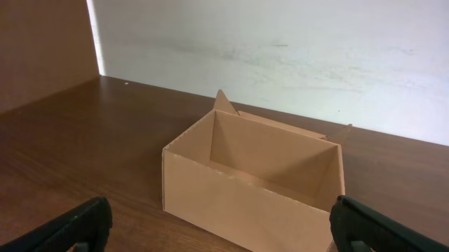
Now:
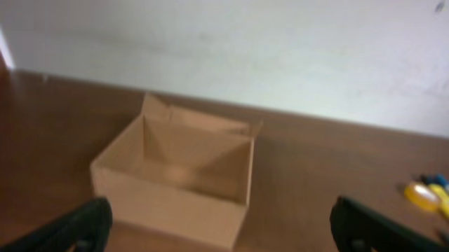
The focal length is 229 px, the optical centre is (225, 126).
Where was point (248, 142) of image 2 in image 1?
[335, 148]
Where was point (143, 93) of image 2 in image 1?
[209, 99]
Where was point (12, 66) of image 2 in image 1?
[103, 73]
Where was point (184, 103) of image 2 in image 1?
[249, 111]
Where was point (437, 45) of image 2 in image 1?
out of view
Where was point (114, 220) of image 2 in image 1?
[176, 217]
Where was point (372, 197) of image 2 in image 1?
out of view
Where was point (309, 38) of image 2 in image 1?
[401, 41]
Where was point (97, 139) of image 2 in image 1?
[164, 136]
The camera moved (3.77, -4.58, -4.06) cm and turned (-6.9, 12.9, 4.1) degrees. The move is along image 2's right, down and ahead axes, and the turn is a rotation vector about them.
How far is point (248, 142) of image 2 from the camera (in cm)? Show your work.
Same point in image 1: (335, 148)
Lens distortion: small
Without the rotation = (335, 148) rotated by (6.9, -12.9, -4.1) degrees = (277, 114)
Parallax in x = 277 - 248 = 29 px
Pixels from centre = 277 - 225 = 52 px
Depth = (focal length × move right - pixels from centre × move ahead) / parallax = (229 × 3.77 - 52 × (-4.06)) / 29 = (863.33 - (-211.12)) / 29 = 1074.45 / 29 = 37.1 cm
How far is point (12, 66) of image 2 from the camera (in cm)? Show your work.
Same point in image 1: (103, 73)
Lens distortion: small
Without the rotation = (103, 73) rotated by (6.9, -12.9, -4.1) degrees = (14, 44)
Parallax in y = 44 - 66 = -22 px
Pixels from centre = 44 - 126 = -82 px
Depth = (focal length × move down - pixels from centre × move ahead) / parallax = (229 × (-4.58) - (-82) × (-4.06)) / (-22) = (-1048.82 - 332.92) / (-22) = -1381.74 / (-22) = 62.8 cm
